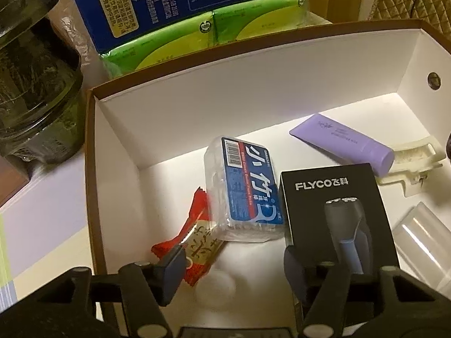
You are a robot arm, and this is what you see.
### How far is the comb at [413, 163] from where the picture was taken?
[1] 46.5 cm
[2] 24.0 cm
2

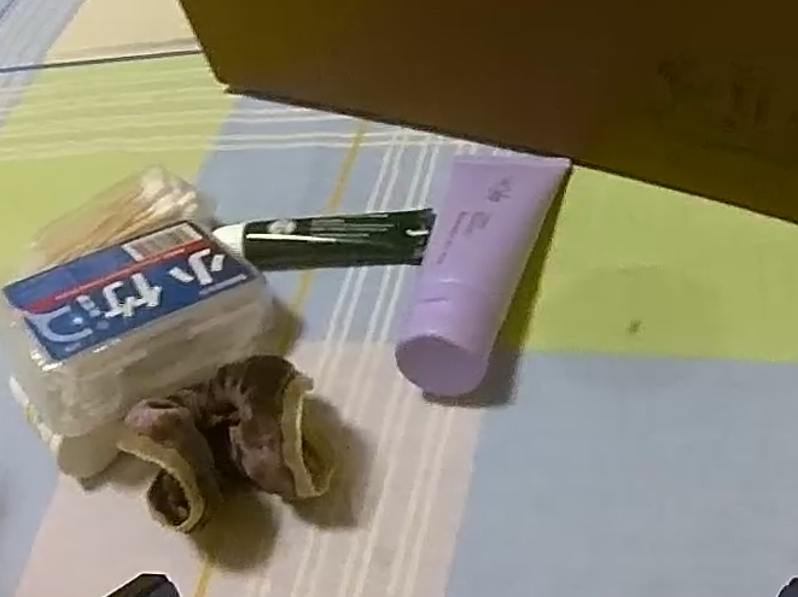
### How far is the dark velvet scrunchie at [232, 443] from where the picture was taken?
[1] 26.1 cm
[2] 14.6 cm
1

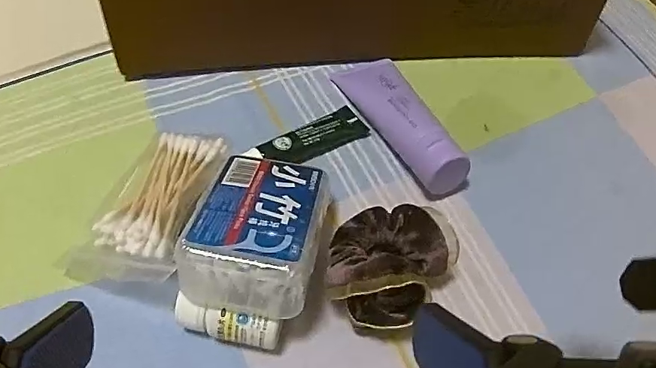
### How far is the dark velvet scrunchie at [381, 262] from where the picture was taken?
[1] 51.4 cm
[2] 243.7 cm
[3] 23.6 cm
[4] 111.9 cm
3

